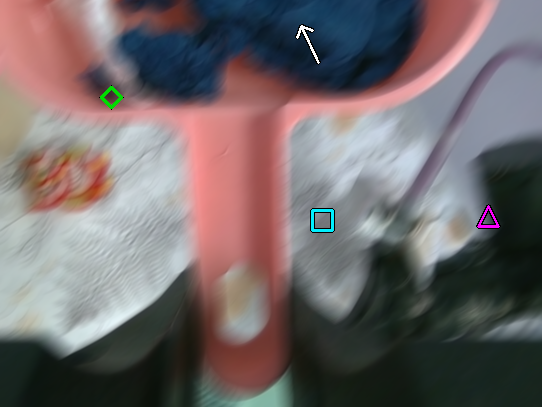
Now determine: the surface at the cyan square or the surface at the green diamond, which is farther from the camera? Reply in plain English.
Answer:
From the camera's viewpoint, the farther of the surface at the cyan square and the surface at the green diamond is the surface at the cyan square.
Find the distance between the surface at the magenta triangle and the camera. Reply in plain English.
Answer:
From where the picture was taken, the surface at the magenta triangle is about 296 millimeters away.
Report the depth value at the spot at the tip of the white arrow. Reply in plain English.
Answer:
Seen from the camera, the spot at the tip of the white arrow lies at a depth of 123 millimeters.
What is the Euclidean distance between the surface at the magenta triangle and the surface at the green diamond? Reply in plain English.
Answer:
The surface at the magenta triangle and the surface at the green diamond sit about 266 millimeters from each other.
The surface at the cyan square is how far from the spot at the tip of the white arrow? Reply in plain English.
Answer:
Measured in 3D, the distance from the spot at the tip of the white arrow to the surface at the cyan square is 405 millimeters.
